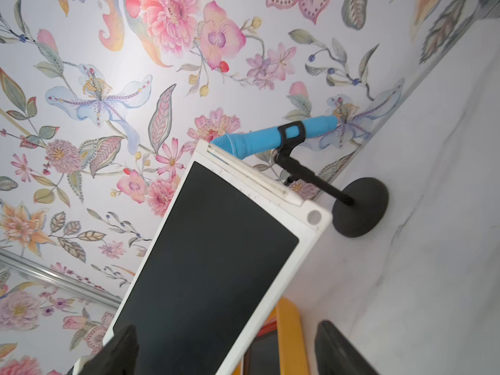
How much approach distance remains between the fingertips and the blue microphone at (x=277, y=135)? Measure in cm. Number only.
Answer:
34.4
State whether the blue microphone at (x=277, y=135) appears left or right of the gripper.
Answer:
right
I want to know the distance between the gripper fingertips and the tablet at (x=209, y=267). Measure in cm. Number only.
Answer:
8.6
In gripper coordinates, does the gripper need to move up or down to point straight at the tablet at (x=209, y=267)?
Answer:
down
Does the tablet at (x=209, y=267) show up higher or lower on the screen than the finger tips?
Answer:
higher
